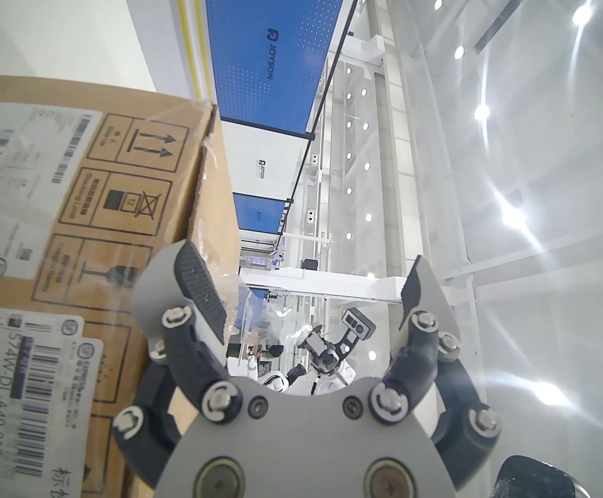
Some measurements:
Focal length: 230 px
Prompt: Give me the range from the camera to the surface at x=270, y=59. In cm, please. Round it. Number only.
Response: 174

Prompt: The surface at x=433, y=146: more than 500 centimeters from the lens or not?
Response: Yes.

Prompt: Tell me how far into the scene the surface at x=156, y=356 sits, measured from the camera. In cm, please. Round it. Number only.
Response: 7

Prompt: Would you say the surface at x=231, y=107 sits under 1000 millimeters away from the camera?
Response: No.

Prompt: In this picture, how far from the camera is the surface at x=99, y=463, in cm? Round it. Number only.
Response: 8

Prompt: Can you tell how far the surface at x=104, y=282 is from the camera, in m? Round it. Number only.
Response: 0.10

